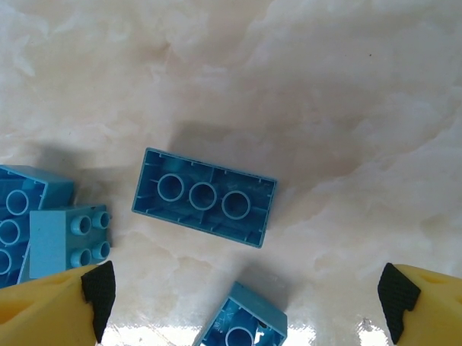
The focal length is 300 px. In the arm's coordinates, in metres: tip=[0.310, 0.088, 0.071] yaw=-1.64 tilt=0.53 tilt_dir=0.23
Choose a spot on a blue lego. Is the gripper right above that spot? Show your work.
Blue lego: pixel (204, 198)
Spot straight below the gripper: (260, 249)
Error right in the image ≈ -0.028 m
Error up in the image ≈ 0.023 m
Image right, in the arm's axes = (cos(yaw), sin(yaw)) = (cos(-1.64), sin(-1.64)) = (-0.069, -0.998)
Image up, in the arm's axes = (-sin(yaw), cos(yaw)) = (0.998, -0.069)
Move = error right · image right + error up · image up = -0.028 · (-0.069, -0.998) + 0.023 · (0.998, -0.069) = (0.025, 0.026) m
New position = tip + move = (0.310, 0.088) + (0.025, 0.026) = (0.335, 0.114) m
Length of the move = √(0.025² + 0.026²) = 0.036 m
Lined up (within 0.02 m)? 0.036 ≥ 0.02, so no
